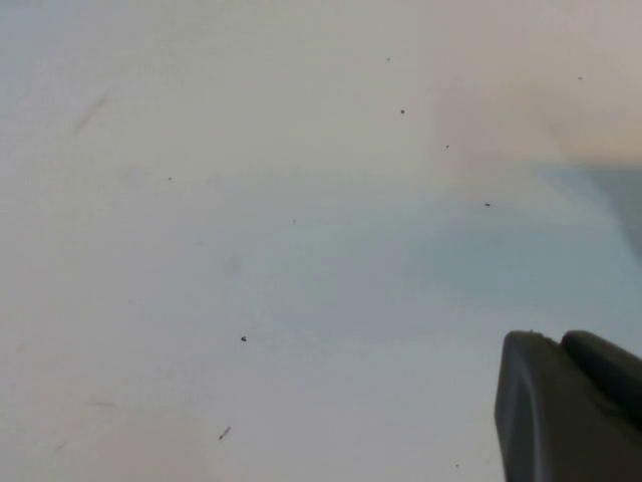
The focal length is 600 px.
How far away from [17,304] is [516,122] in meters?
0.300

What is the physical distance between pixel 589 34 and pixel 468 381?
295mm

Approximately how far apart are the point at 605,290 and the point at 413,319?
8.8cm

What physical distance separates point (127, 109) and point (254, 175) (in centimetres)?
11.5

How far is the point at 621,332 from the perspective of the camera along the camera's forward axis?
0.865 ft

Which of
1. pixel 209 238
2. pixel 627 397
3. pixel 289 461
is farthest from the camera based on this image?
pixel 209 238

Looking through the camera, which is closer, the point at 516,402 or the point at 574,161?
the point at 516,402

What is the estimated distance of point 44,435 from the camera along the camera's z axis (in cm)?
26.2

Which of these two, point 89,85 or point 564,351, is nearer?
point 564,351

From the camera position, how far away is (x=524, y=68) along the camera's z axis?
1.335ft

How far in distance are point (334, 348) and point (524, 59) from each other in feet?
0.848

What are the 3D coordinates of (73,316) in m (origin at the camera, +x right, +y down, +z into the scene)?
(-0.122, 0.034, 0.305)

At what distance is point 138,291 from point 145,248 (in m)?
0.029

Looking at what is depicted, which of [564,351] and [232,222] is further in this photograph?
[232,222]

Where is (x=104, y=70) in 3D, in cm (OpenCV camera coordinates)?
(-15.7, -13.2, 45.0)

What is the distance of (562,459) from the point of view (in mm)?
71

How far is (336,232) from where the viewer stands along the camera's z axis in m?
0.324

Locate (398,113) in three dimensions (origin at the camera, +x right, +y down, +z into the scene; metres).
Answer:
(0.052, -0.086, 0.385)

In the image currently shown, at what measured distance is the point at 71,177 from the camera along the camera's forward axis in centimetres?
37.4

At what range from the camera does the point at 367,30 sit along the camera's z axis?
457 mm

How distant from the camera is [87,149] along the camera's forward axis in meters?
0.389

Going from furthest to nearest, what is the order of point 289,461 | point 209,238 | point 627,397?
point 209,238
point 289,461
point 627,397

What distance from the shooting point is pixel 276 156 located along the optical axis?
0.370 meters
